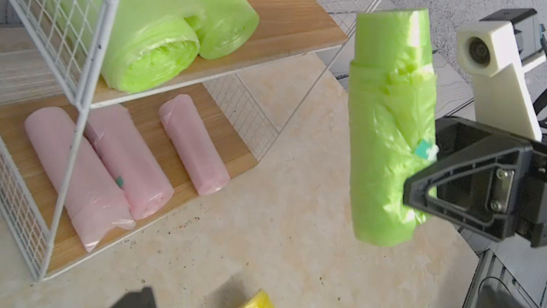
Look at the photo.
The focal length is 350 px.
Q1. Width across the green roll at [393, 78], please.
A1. 4.7cm.

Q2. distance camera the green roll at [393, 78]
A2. 18.6cm.

